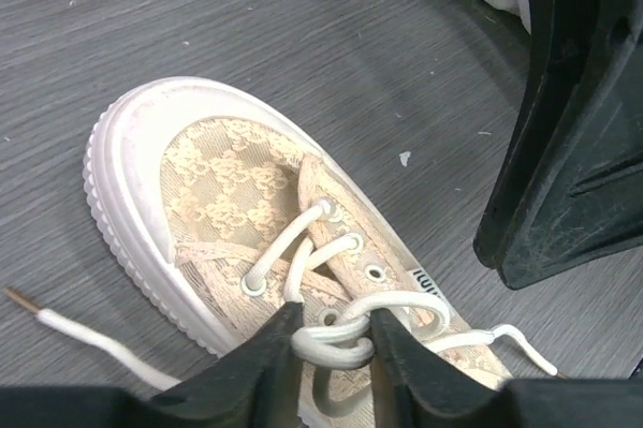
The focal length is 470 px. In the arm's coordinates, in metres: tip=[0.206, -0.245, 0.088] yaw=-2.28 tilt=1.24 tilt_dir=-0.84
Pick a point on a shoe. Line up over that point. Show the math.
Shoe: at (243, 227)
Going straight down, the gripper lands at: (334, 315)
Gap right in the image ≈ -0.026 m
Gap up in the image ≈ 0.042 m
Image right, in the arm's axes = (cos(yaw), sin(yaw)) = (cos(-2.28), sin(-2.28)) = (-0.651, -0.759)
Image up, in the arm's axes = (-sin(yaw), cos(yaw)) = (0.759, -0.651)
Move = gap right * image right + gap up * image up = -0.026 * (-0.651, -0.759) + 0.042 * (0.759, -0.651) = (0.049, -0.008) m
New position = tip + move = (0.206, -0.245) + (0.049, -0.008) = (0.255, -0.253) m
Length of the move = sqrt(0.049^2 + (-0.008)^2) = 0.050 m
Lined up to begin with (within 0.02 m)? 0.050 >= 0.02, so no
